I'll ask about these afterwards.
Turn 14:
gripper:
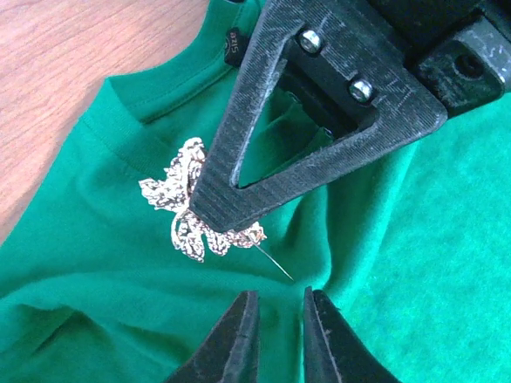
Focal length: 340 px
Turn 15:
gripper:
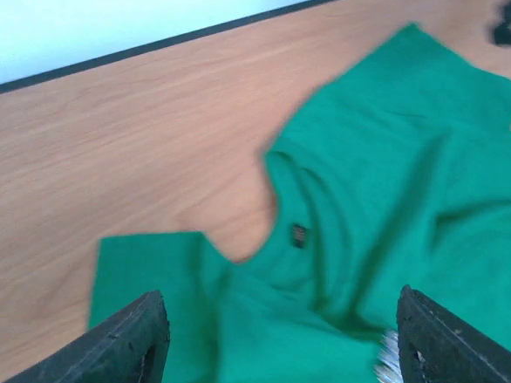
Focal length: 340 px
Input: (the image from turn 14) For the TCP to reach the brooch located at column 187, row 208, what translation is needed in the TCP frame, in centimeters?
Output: left by 3.1 / up by 1.8 / forward by 2.8
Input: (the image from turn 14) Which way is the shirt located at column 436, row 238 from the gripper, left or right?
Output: right
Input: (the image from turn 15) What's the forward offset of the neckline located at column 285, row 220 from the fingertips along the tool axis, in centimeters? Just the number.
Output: 17.5
